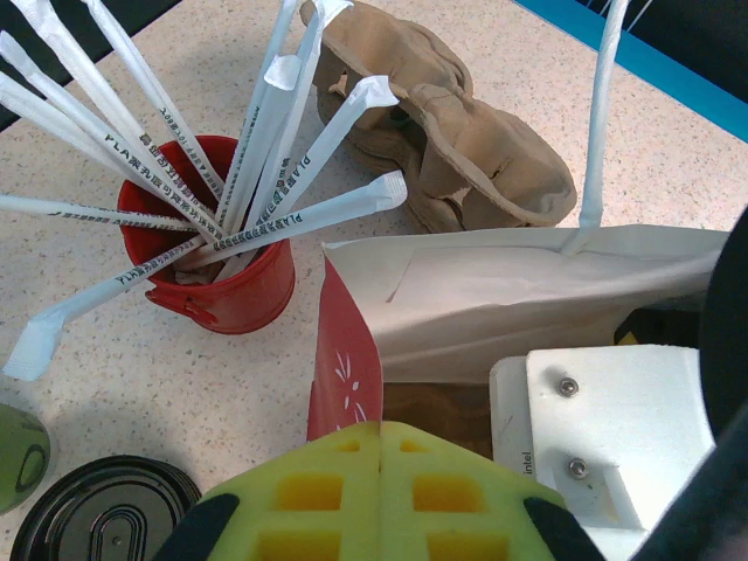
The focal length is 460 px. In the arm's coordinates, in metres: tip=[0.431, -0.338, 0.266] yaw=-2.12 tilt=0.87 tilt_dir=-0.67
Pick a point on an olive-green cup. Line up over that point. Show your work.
Olive-green cup: pixel (25, 437)
Spot straight below the gripper: (336, 460)
Gap right in the picture ~ -0.187 m
Gap up in the picture ~ 0.011 m
Picture right, in the arm's axes = (cos(yaw), sin(yaw)) = (cos(-2.12), sin(-2.12)) = (-0.522, -0.853)
Picture up, in the arm's axes = (-sin(yaw), cos(yaw)) = (0.853, -0.522)
Move = gap right * picture right + gap up * picture up = -0.187 * (-0.522, -0.853) + 0.011 * (0.853, -0.522) = (0.107, 0.154) m
New position = tip + move = (0.431, -0.338) + (0.107, 0.154) = (0.538, -0.184) m
Distance to move = sqrt(0.107**2 + 0.154**2) = 0.188 m
Lined up before moving (within 0.02 m)? 0.188 >= 0.02, so no
